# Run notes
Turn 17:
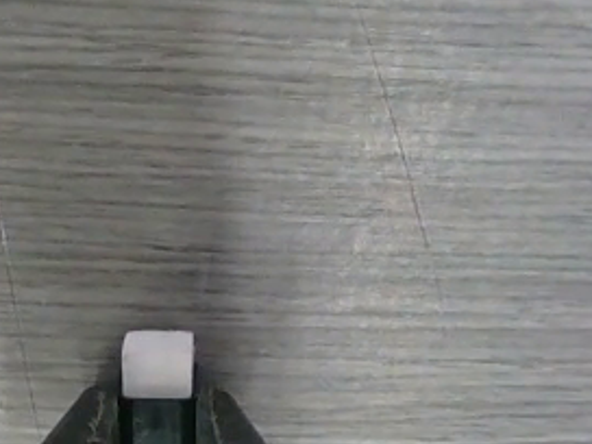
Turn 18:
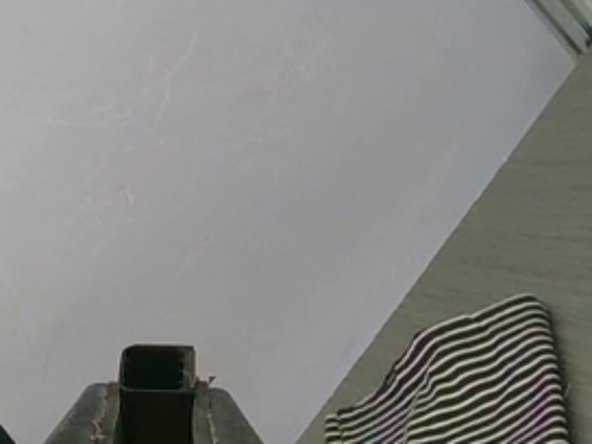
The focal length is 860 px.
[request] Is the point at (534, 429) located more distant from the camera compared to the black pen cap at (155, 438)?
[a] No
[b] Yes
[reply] [b] Yes
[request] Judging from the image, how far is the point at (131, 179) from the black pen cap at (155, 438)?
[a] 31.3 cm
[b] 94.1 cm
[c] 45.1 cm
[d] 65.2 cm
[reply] [d] 65.2 cm
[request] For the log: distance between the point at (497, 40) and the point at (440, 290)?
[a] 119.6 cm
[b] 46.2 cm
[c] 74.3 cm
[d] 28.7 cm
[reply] [d] 28.7 cm
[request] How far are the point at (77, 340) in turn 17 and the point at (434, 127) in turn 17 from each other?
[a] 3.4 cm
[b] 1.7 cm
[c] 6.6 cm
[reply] [c] 6.6 cm
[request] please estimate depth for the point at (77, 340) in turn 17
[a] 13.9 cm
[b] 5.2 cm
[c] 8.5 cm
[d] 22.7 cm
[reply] [a] 13.9 cm
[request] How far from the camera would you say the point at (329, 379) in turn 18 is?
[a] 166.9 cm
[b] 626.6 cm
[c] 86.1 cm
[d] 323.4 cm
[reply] [c] 86.1 cm
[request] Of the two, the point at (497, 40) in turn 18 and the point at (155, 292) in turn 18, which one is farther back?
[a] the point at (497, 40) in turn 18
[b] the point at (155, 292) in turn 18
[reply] [a] the point at (497, 40) in turn 18
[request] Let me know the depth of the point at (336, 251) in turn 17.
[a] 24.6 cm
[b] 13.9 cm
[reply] [b] 13.9 cm
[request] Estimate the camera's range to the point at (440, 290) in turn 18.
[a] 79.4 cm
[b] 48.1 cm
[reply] [a] 79.4 cm
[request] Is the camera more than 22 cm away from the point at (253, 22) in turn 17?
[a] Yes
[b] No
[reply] [b] No
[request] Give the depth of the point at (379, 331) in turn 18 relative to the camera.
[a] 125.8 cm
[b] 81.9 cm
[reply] [b] 81.9 cm
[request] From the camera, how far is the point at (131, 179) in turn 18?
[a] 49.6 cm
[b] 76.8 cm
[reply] [b] 76.8 cm
